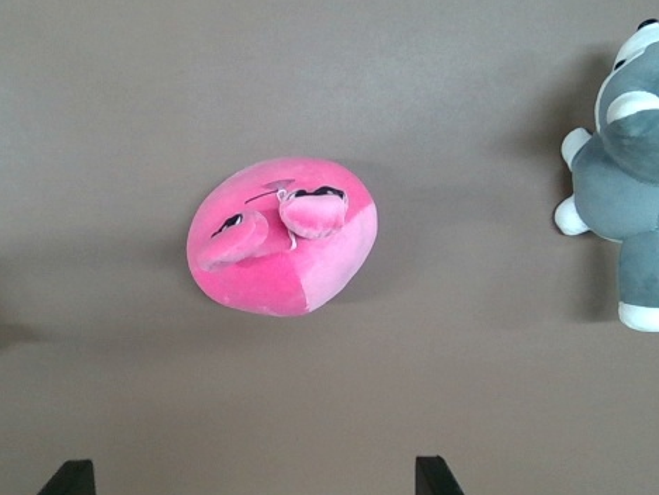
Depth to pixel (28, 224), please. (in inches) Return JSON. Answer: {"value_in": 23.2}
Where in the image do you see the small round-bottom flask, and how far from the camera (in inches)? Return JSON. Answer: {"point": null, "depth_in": null}
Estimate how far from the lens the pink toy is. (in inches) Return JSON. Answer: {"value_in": 17.4}
